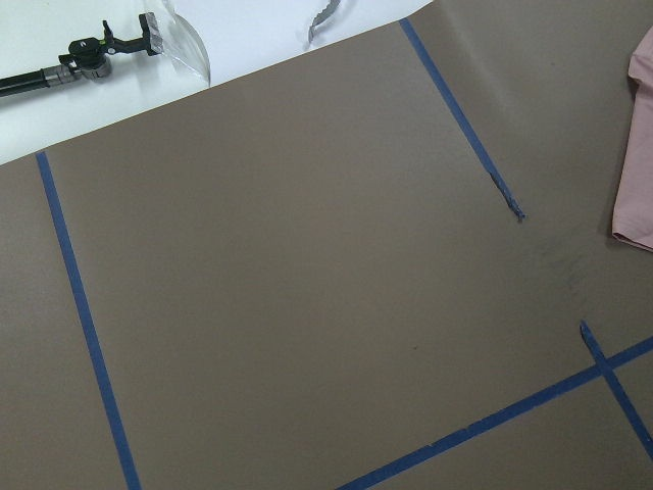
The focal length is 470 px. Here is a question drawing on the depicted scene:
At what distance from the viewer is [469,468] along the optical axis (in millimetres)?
389

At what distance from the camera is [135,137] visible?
47.4cm

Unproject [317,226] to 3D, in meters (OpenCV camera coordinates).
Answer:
(-0.009, -0.021, 0.449)

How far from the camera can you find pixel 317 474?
1.274 feet

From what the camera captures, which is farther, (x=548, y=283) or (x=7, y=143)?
(x=7, y=143)

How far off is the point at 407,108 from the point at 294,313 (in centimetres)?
23.7

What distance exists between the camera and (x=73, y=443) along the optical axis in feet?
1.296

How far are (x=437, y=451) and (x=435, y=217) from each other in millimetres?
206

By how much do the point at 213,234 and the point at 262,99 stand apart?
15.1 centimetres

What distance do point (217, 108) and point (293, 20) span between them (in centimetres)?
21.0

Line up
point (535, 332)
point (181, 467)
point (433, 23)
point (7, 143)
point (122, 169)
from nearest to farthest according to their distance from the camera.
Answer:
point (181, 467) → point (535, 332) → point (122, 169) → point (433, 23) → point (7, 143)

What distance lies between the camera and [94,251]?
0.442 meters

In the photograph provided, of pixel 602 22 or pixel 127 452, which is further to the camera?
pixel 602 22

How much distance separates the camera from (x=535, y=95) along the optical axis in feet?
1.604

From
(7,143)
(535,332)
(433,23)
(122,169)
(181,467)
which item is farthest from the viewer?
(7,143)

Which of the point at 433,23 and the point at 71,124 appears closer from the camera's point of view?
the point at 433,23

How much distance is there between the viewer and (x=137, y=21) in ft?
1.974

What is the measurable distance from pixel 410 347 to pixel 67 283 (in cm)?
31.6

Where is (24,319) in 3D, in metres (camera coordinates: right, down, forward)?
(-0.271, 0.064, 0.424)

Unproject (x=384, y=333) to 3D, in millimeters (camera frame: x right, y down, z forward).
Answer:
(51, 76, 421)

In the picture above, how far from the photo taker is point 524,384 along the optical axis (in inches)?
16.06

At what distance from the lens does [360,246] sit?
1.455 feet

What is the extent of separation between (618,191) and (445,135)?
0.174 m
